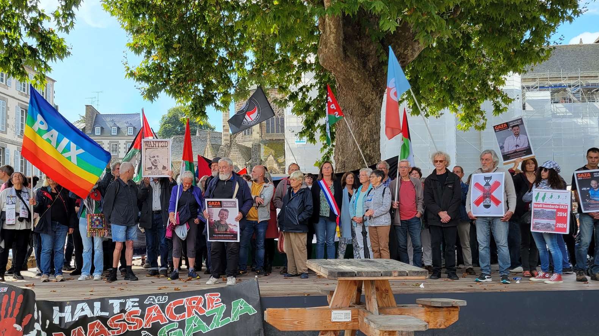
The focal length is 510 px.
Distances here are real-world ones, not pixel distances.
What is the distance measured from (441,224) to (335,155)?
3.96 metres

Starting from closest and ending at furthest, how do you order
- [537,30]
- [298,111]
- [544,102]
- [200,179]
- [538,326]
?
[538,326] < [200,179] < [537,30] < [298,111] < [544,102]

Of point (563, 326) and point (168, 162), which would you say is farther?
point (168, 162)

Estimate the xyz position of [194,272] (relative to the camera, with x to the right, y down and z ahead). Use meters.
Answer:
(-1.83, 1.81, 8.69)

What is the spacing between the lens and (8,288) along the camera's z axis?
6257 millimetres

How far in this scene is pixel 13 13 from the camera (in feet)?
32.1

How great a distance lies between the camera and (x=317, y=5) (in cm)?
958

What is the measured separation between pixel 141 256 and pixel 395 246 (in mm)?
7500

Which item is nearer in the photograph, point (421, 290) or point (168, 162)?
point (421, 290)

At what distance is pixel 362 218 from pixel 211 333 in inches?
128

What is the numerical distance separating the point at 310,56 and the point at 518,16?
264 inches

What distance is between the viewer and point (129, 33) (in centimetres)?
1444

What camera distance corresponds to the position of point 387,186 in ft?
26.8

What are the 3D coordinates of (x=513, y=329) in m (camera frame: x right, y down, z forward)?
(2.77, 2.11, 6.68)

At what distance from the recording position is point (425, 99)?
1671cm

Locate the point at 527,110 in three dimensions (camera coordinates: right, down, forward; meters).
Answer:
(15.01, -3.81, 34.12)

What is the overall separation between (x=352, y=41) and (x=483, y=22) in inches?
133

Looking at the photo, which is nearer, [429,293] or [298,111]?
[429,293]

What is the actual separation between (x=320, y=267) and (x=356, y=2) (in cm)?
510

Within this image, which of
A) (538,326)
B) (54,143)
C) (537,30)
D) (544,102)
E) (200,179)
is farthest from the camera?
(544,102)

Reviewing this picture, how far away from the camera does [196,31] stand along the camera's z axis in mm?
13347

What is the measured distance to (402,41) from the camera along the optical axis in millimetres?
11273

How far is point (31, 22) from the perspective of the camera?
997cm
